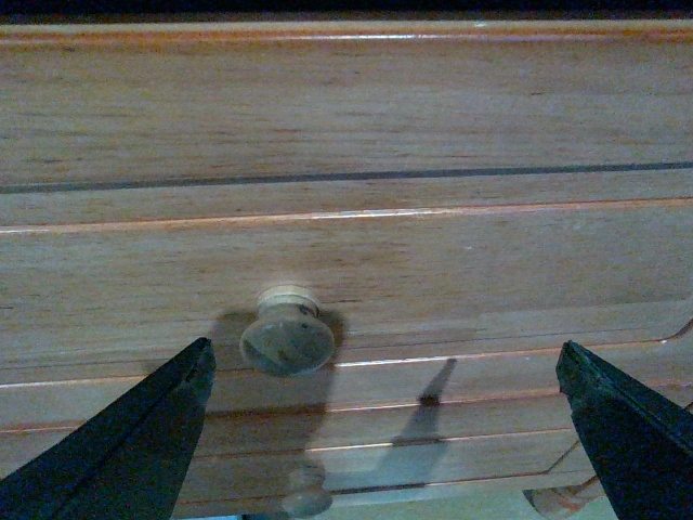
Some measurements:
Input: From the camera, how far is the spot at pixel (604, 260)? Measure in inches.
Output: 4.6
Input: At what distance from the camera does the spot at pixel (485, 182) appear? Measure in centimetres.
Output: 9.6
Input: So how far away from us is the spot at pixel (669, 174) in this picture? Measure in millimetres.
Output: 100
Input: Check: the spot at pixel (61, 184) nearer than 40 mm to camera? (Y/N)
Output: N.
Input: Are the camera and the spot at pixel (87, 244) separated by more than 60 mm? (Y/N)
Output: Y.
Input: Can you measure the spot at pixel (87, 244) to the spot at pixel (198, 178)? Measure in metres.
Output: 0.032
